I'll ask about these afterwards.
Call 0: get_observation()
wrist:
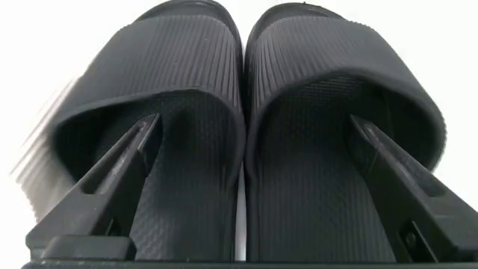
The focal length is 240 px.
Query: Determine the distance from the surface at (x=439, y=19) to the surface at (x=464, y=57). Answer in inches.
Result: About 1.6 inches
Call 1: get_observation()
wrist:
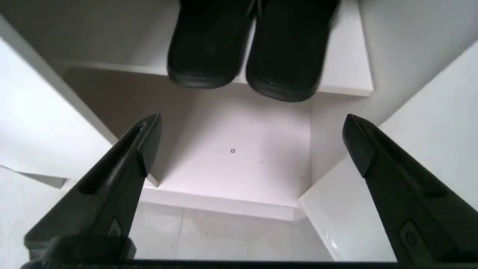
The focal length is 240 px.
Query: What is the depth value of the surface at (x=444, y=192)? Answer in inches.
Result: About 2.9 inches
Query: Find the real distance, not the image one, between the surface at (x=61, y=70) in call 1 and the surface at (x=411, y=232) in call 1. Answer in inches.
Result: About 13.2 inches
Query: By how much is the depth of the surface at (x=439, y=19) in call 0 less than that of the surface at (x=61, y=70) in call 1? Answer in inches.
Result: 1.9 inches
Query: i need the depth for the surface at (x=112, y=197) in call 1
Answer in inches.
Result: About 3.0 inches
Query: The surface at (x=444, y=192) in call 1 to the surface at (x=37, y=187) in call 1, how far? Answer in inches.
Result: About 27.6 inches
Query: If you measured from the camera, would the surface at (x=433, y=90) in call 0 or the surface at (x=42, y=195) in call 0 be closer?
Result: The surface at (x=42, y=195) in call 0
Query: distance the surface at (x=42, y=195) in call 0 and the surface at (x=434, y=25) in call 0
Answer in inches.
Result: About 13.9 inches
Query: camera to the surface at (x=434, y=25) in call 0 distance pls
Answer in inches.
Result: About 8.8 inches
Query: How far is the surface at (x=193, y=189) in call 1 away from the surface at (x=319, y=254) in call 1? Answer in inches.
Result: About 11.0 inches
